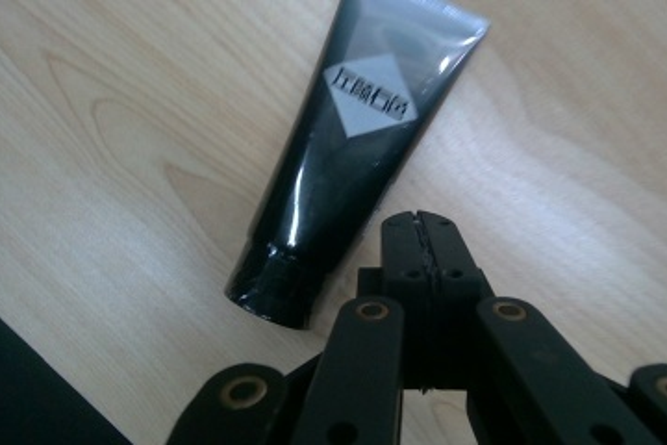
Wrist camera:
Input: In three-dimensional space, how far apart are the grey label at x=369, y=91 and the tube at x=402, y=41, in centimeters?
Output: Looks like 2.7 cm.
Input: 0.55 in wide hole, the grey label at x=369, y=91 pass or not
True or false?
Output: false
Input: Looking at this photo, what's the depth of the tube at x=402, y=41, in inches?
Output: Looks like 6.3 in.
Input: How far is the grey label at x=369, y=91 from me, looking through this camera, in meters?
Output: The grey label at x=369, y=91 sits about 0.153 m away.
